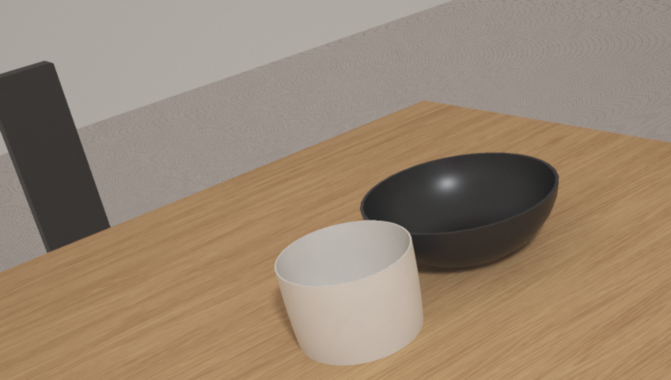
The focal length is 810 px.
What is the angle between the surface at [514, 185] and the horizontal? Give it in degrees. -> 54 degrees
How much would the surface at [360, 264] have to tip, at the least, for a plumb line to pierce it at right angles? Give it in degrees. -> 87 degrees
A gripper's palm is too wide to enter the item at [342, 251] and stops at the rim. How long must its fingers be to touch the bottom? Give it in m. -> 0.06m
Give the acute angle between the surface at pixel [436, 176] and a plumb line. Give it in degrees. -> 23 degrees
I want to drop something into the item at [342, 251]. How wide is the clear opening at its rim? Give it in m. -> 0.11m
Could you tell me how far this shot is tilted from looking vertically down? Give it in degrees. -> 69 degrees
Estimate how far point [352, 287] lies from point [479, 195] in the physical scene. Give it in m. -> 0.26m
